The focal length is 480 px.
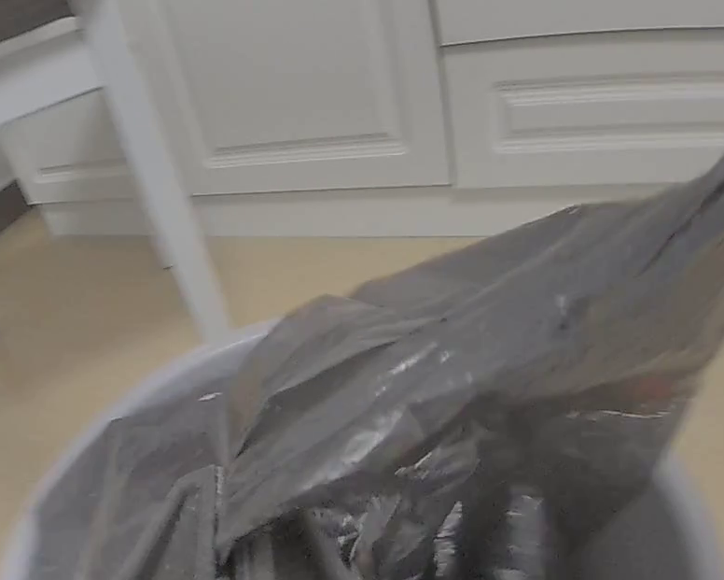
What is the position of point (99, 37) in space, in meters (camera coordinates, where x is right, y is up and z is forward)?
(-0.148, 0.148, 0.228)

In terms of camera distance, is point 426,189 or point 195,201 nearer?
point 426,189

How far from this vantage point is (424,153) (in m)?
0.603

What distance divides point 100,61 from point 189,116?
41.3cm

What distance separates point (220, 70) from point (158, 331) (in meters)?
0.357

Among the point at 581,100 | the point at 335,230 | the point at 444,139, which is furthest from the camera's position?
the point at 335,230

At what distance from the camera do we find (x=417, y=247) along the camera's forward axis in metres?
0.681

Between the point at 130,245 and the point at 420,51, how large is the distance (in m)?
0.583

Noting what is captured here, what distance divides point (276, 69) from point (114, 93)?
0.351 meters

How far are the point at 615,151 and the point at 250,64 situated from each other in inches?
18.01

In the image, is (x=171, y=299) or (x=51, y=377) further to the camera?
(x=171, y=299)

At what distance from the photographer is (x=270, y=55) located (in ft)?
1.798

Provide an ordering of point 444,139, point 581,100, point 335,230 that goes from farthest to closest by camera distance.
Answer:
point 335,230
point 444,139
point 581,100

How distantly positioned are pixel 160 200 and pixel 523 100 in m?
0.431

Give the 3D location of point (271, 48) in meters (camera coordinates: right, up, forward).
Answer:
(-0.099, 0.296, 0.541)

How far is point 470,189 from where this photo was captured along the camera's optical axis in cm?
62.8

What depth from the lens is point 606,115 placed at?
0.528 metres

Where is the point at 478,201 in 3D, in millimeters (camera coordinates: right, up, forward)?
(155, 113, 641)

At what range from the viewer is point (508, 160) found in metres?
0.587

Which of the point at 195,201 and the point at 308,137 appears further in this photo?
the point at 195,201

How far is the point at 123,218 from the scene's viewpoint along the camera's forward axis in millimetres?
788

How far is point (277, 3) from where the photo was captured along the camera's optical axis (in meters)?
0.503

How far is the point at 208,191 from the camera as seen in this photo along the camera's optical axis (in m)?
0.704
